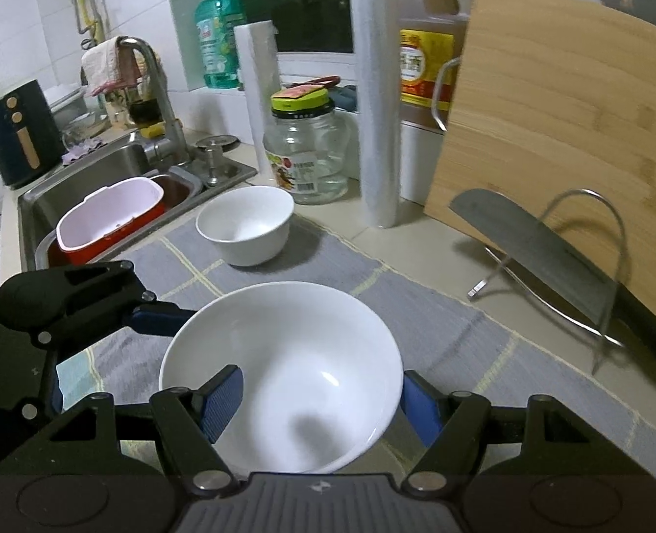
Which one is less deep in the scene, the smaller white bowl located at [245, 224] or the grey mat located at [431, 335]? the grey mat
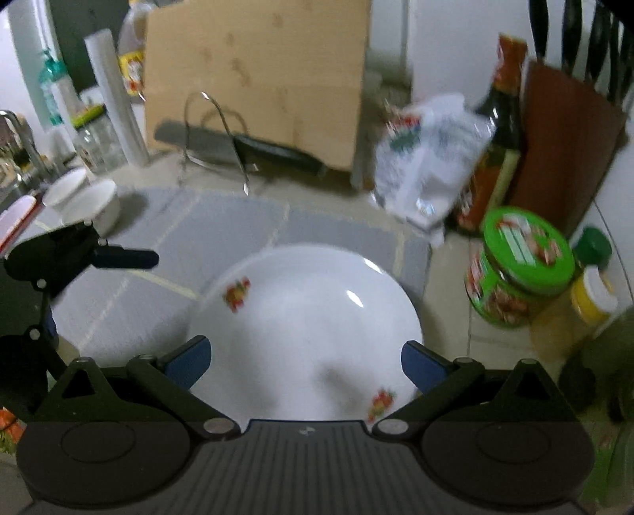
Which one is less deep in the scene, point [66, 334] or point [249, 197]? point [66, 334]
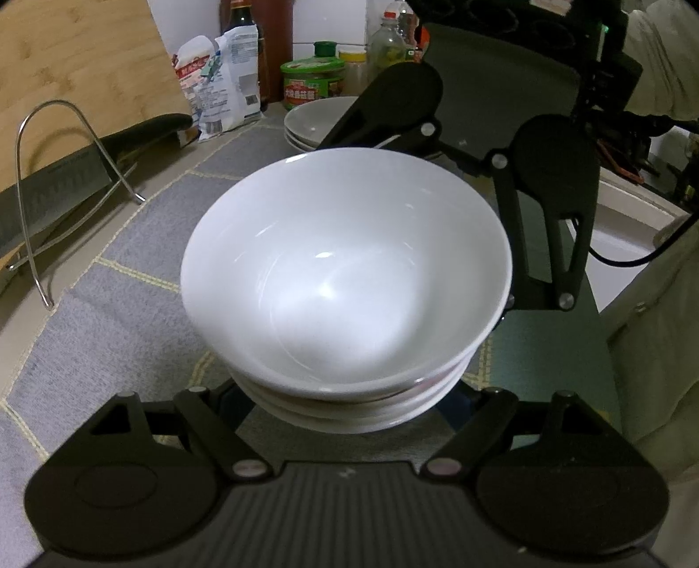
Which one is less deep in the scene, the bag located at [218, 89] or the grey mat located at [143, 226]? the grey mat
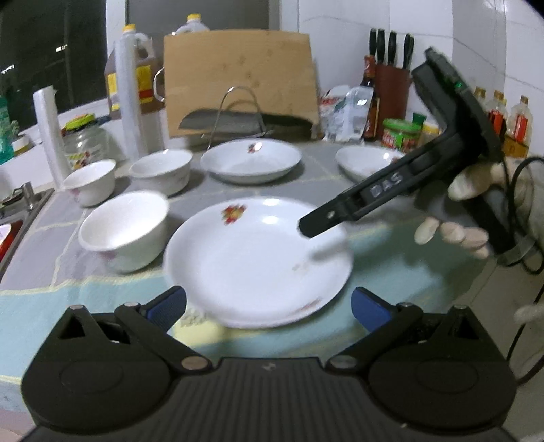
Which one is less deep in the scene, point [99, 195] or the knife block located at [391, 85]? point [99, 195]
